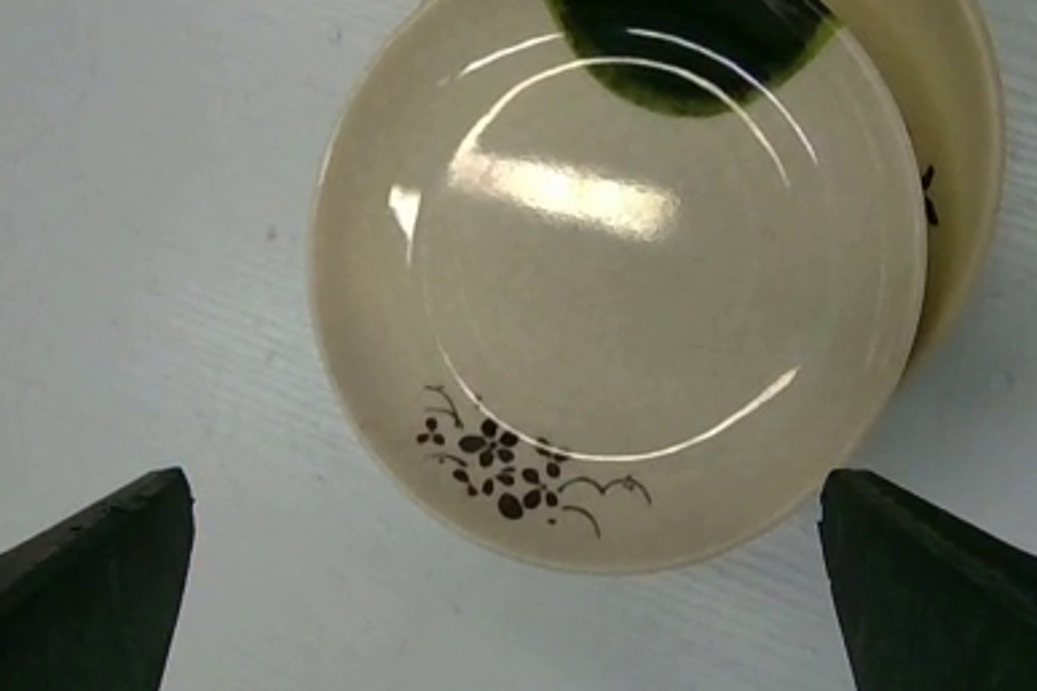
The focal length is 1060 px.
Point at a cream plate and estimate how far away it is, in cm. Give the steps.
Pixel: (617, 234)
Edges: (312, 251), (923, 251)
Size in pixels = 923 − 312 = 611 px
Physical size ≈ 14.7 cm
Distance from the camera = focal length × physical size / size in pixels = 1060 × 14.7 / 611 = 25.5 cm
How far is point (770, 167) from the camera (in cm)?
24.2
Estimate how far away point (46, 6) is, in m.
0.354
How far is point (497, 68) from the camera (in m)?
0.267
